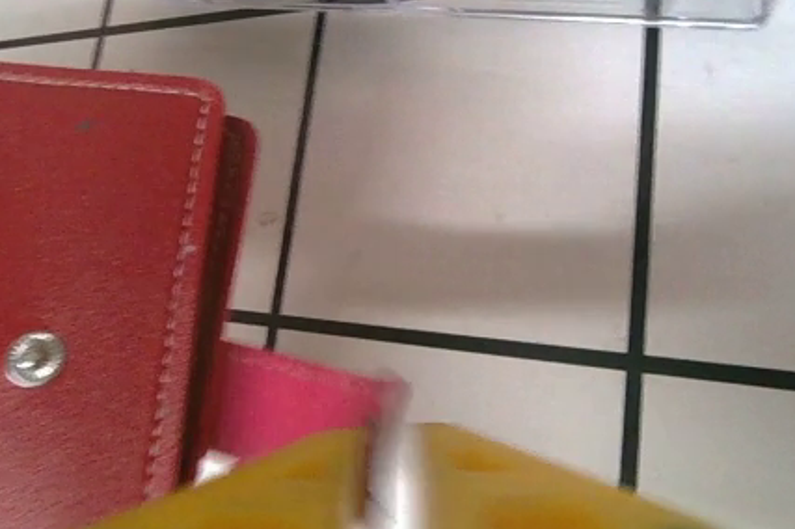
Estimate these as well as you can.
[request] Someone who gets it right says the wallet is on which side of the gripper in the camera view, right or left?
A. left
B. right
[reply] A
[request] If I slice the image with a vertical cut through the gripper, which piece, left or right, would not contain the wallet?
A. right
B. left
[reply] A
